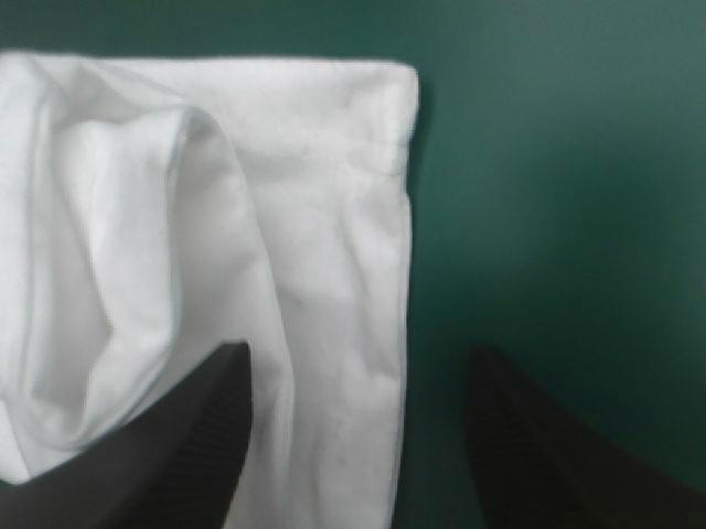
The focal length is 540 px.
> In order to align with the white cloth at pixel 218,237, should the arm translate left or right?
left
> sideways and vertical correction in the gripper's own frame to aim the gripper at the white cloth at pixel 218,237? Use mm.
left by 32, then up by 29
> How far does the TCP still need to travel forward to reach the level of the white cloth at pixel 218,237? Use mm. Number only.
14
